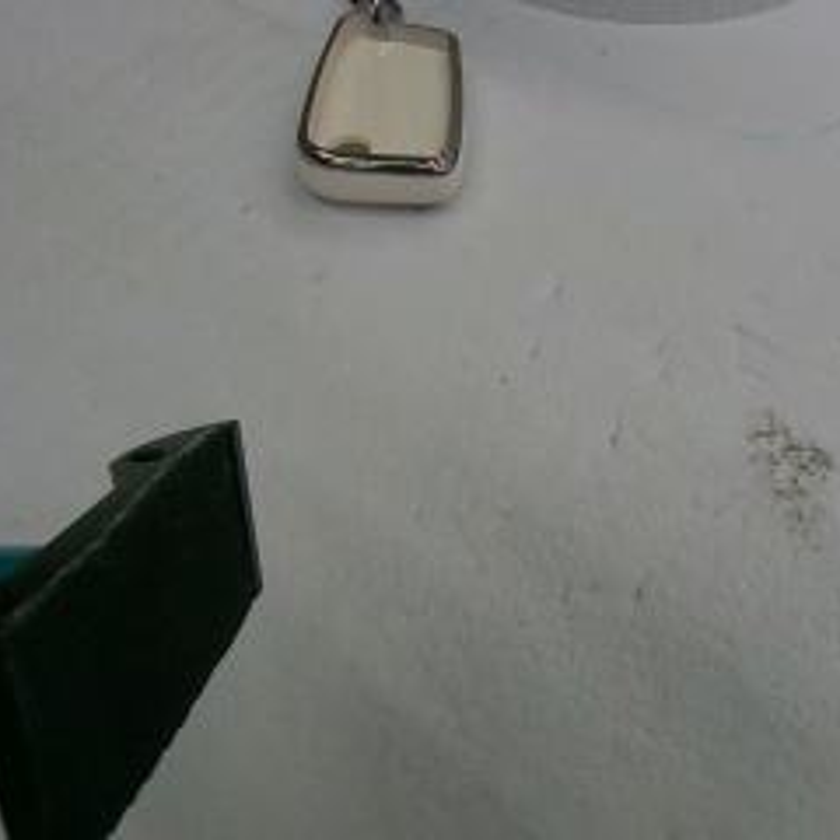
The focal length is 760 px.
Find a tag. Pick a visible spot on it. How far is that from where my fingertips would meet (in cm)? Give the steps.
Where the fingertips would meet: pixel (590, 477), depth: about 11.2 cm
Tag: pixel (386, 103), depth: about 19.5 cm
Forward = object depth - fingertip depth = 19.5 - 11.2 = 8.3 cm
Right of the fingertips: about -4.6 cm
Down from the fingertips: about -9.0 cm
Straight-line distance = sqrt(forward^2 + right^2 + down^2) = sqrt(8.3^2 + (-4.6)^2 + (-9.0)^2) = 13.1 cm
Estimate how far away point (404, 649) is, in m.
0.13
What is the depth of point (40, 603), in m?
0.06
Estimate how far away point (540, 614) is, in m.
0.14
